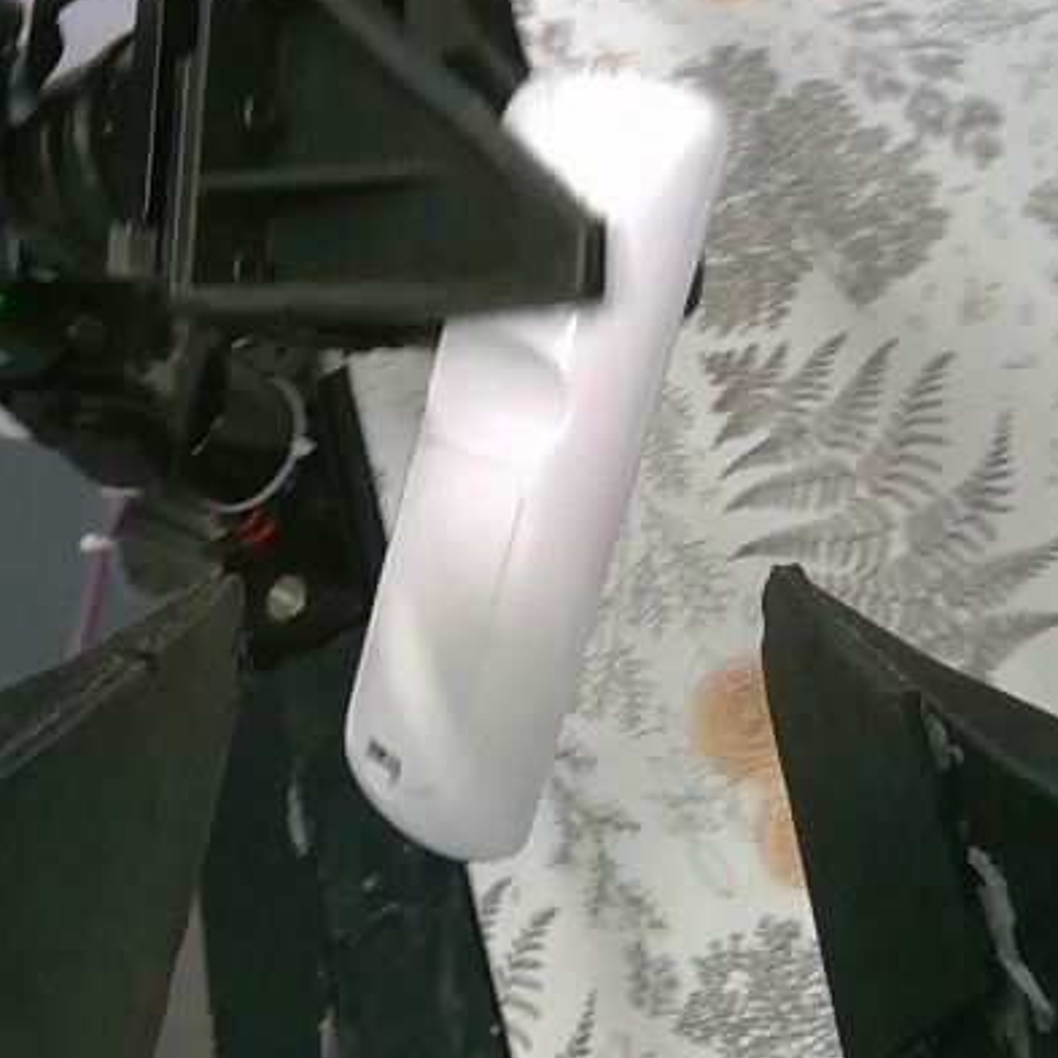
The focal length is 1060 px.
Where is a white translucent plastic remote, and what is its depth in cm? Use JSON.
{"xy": [545, 399], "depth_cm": 17.3}
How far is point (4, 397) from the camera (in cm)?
36.7
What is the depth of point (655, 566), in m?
0.381
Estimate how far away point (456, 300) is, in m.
0.174
